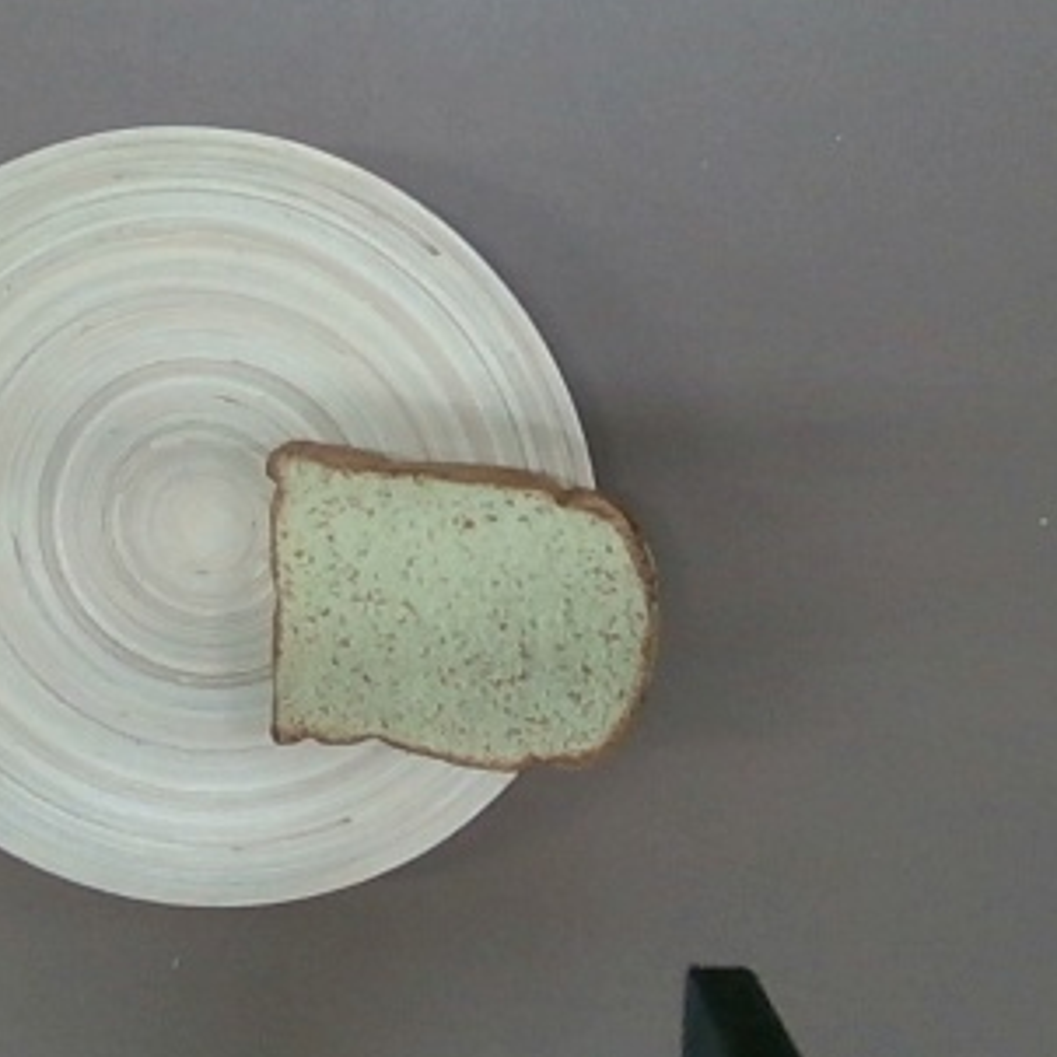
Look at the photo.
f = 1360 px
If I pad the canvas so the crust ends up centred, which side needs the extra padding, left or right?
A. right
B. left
B.
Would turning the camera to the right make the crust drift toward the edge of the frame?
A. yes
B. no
A.
